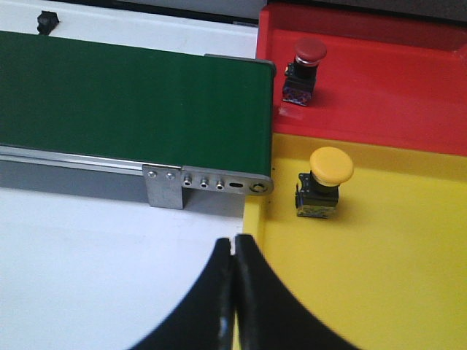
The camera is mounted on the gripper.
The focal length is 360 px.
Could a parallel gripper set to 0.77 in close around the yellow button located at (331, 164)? no
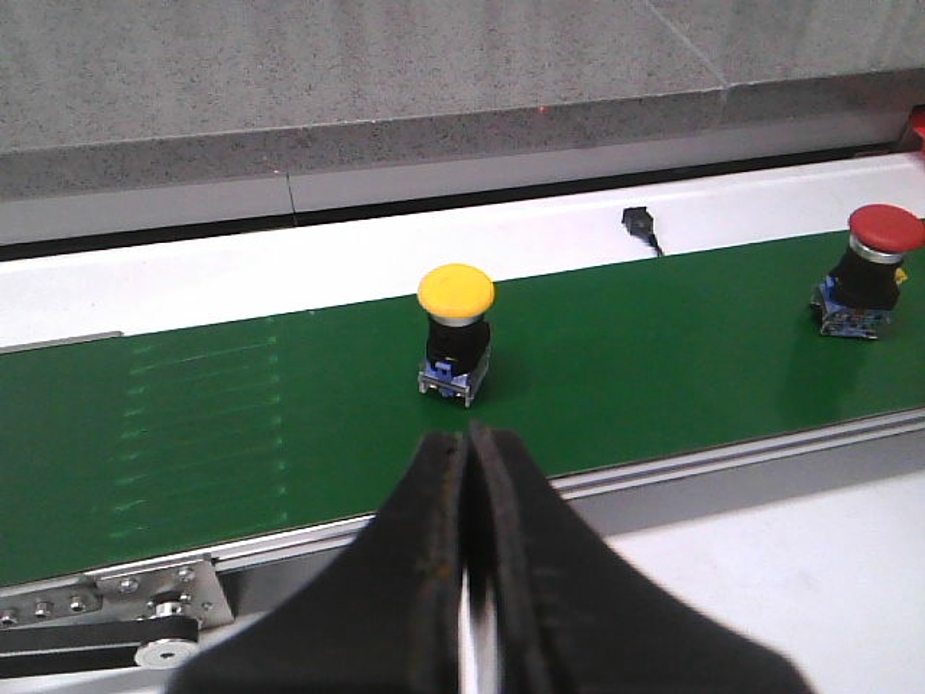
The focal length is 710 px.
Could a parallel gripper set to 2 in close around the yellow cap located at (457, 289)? yes
